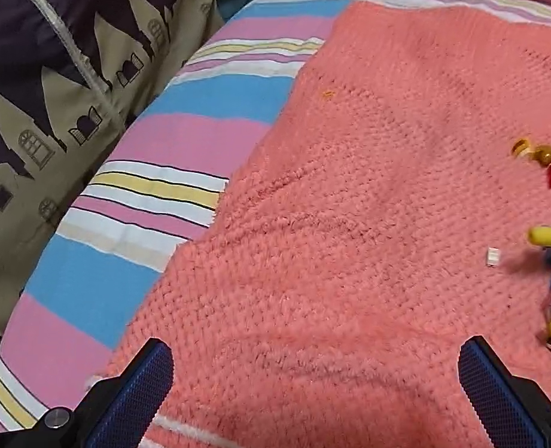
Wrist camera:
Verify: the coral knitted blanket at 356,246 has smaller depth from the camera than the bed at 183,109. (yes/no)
yes
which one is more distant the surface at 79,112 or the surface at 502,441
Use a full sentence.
In this photo, of the surface at 79,112 and the surface at 502,441, the more distant one is the surface at 79,112.
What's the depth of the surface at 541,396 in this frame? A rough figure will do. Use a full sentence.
The camera's distance to the surface at 541,396 comes out to 7 centimetres.
